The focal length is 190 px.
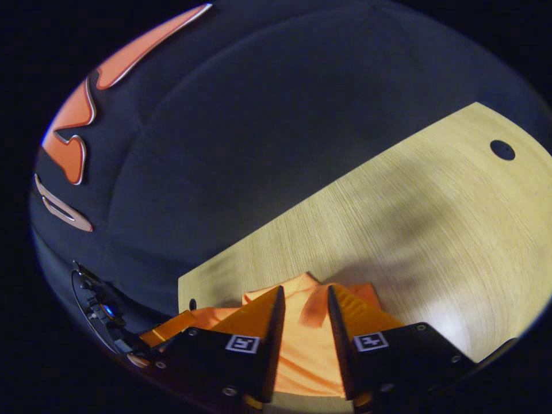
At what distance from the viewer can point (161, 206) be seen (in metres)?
0.285

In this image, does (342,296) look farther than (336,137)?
No

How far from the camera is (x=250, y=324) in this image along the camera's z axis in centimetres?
8.6

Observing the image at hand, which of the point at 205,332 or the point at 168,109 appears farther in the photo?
the point at 168,109

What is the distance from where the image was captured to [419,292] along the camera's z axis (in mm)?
145

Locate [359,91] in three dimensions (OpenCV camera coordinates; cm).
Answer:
(9.6, -16.4, 16.9)

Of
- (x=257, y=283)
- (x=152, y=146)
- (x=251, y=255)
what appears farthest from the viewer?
(x=251, y=255)

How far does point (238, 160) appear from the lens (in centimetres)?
24.3

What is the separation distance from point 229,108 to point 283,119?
0.219 feet

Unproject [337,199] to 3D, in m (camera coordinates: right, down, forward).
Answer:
(0.105, -0.014, 0.302)

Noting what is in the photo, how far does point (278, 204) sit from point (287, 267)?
0.427ft

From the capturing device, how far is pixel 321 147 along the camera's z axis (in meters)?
0.246

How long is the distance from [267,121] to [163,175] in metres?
0.168

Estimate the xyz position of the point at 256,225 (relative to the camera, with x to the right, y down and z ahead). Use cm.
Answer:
(-4.2, 4.5, 39.4)

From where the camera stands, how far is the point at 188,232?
369 millimetres

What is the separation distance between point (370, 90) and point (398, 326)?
0.271 m

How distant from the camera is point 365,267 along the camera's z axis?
213 millimetres

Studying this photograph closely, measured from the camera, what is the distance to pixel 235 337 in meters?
0.065

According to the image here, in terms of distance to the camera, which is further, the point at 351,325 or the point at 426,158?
the point at 426,158

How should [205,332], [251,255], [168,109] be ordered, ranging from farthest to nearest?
[251,255], [168,109], [205,332]

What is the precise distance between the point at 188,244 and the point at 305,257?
0.971ft

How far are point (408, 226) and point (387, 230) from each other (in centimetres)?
3.1

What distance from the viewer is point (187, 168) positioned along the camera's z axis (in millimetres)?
234
